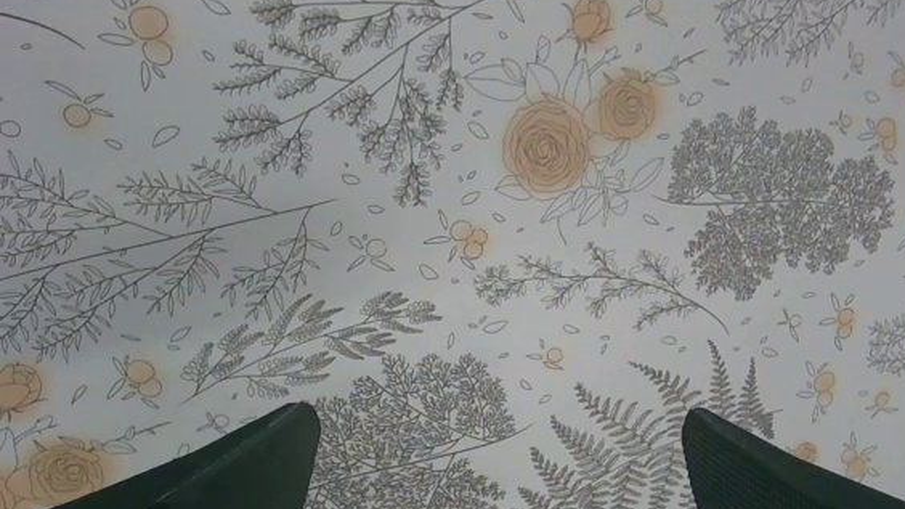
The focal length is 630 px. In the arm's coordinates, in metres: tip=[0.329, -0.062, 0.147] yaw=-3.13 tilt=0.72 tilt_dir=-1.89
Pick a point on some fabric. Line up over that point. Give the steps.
Fabric: pixel (511, 207)
Going straight down, the gripper lands at: (415, 324)
Offset right in the picture ~ 0.042 m
Offset up in the picture ~ 0.050 m
Picture right, in the arm's axes = (cos(yaw), sin(yaw)) = (cos(-3.13), sin(-3.13)) = (-1.000, -0.012)
Picture up, in the arm's axes = (-sin(yaw), cos(yaw)) = (0.012, -1.000)
Move = offset right * picture right + offset up * picture up = 0.042 * (-1.000, -0.012) + 0.050 * (0.012, -1.000) = (-0.041, -0.051) m
Target = tip + move = (0.329, -0.062) + (-0.041, -0.051) = (0.288, -0.113) m
Length of the move = sqrt((-0.041)**2 + (-0.051)**2) = 0.065 m
Lined up already (within 0.02 m)? 0.065 >= 0.02, so no
